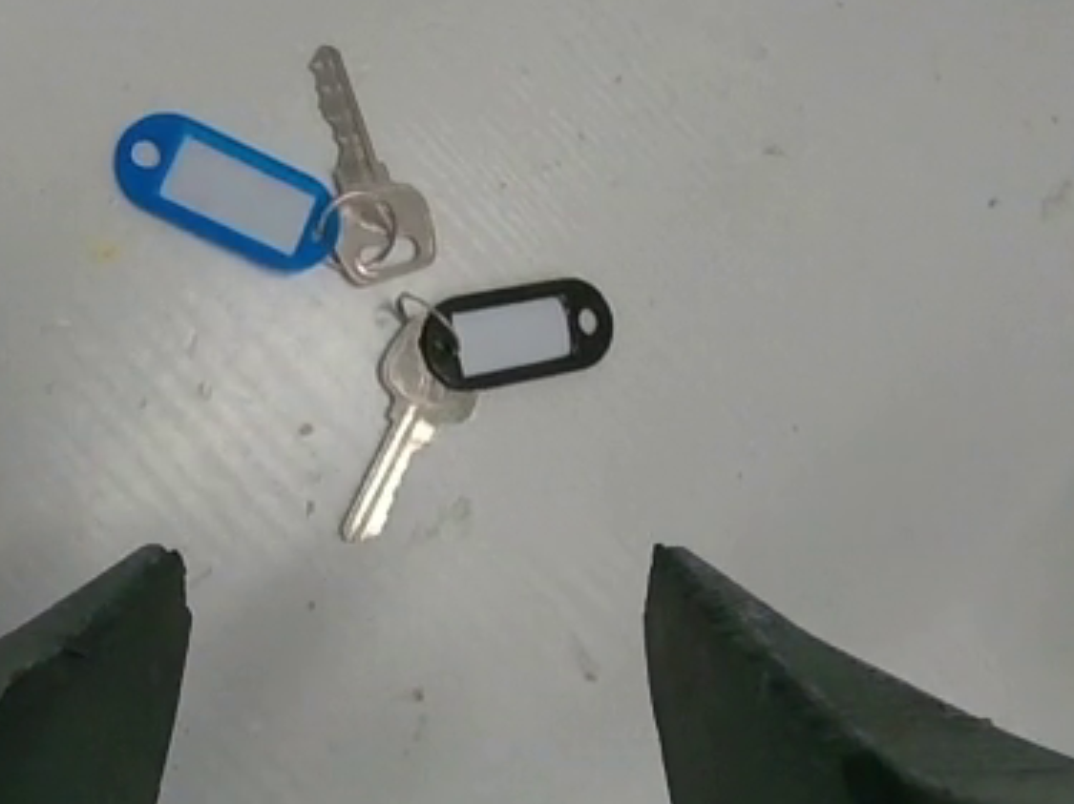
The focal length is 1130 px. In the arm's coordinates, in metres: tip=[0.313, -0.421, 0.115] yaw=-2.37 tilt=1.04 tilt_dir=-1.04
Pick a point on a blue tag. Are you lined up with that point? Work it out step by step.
Blue tag: at (219, 195)
Spot straight below the gripper: (258, 561)
Error right in the image ≈ -0.011 m
Error up in the image ≈ 0.076 m
Image right, in the arm's axes = (cos(yaw), sin(yaw)) = (cos(-2.37), sin(-2.37)) = (-0.717, -0.697)
Image up, in the arm's axes = (-sin(yaw), cos(yaw)) = (0.697, -0.717)
Move = error right × image right + error up × image up = -0.011 × (-0.717, -0.697) + 0.076 × (0.697, -0.717) = (0.061, -0.047) m
New position = tip + move = (0.313, -0.421) + (0.061, -0.047) = (0.374, -0.468) m
Length of the move = √(0.061² + (-0.047)²) = 0.077 m
Lined up (within 0.02 m)? 0.077 ≥ 0.02, so no
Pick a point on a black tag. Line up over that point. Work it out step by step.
Black tag: at (519, 336)
Spot straight below the gripper: (258, 561)
Error right in the image ≈ 0.059 m
Error up in the image ≈ 0.052 m
Image right, in the arm's axes = (cos(yaw), sin(yaw)) = (cos(-2.37), sin(-2.37)) = (-0.717, -0.697)
Image up, in the arm's axes = (-sin(yaw), cos(yaw)) = (0.697, -0.717)
Move = error right × image right + error up × image up = 0.059 × (-0.717, -0.697) + 0.052 × (0.697, -0.717) = (-0.006, -0.078) m
New position = tip + move = (0.313, -0.421) + (-0.006, -0.078) = (0.307, -0.499) m
Length of the move = √((-0.006)² + (-0.078)²) = 0.078 m
Lined up before the move (within 0.02 m)? 0.078 ≥ 0.02, so no
